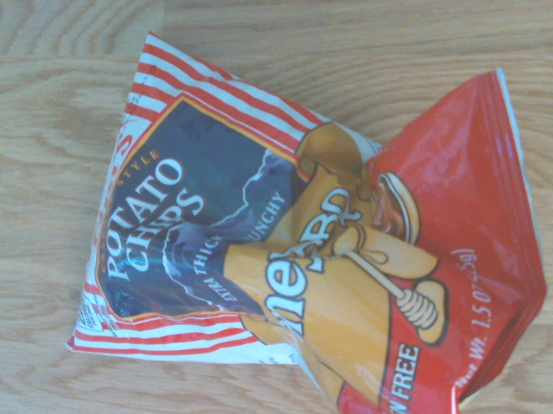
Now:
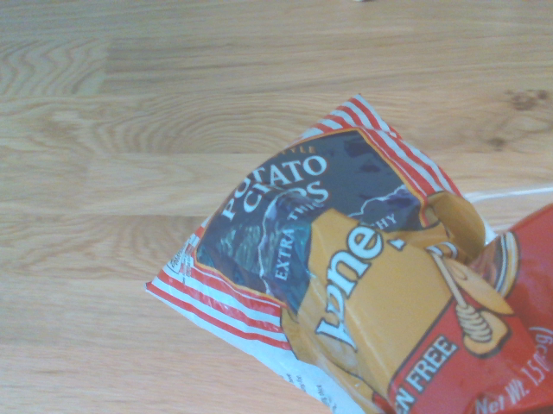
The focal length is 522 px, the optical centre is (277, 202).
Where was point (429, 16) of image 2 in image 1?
out of view
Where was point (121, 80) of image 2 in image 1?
[206, 30]
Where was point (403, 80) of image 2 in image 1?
out of view
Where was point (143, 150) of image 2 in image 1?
hidden
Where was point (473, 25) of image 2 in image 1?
out of view
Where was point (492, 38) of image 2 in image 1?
out of view
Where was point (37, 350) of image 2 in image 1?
out of view
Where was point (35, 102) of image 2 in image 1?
[49, 72]
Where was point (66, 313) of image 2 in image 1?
out of view
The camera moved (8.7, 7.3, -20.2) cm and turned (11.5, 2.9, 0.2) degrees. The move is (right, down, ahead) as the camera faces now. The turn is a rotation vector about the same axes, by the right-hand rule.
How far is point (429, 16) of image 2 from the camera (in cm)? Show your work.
Same point in image 1: out of view, so can't triangulate
Depth ≈ 41.3 cm
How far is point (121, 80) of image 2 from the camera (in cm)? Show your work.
Same point in image 1: (206, 30)
Lens distortion: small
Without the rotation = (206, 30) rotated by (-11.5, -2.9, -0.2) degrees = (182, 140)
Parallax in x = 182 - 121 = 61 px
Pixels from centre = 182 - 277 = -95 px
Depth = (focal length * move right - pixels from centre * move ahead) / parallax = (522 * 8.7 - (-95) * (-20.2)) / 61 = (4541.4 - 1919) / 61 = 2622.4 / 61 = 43.0 cm
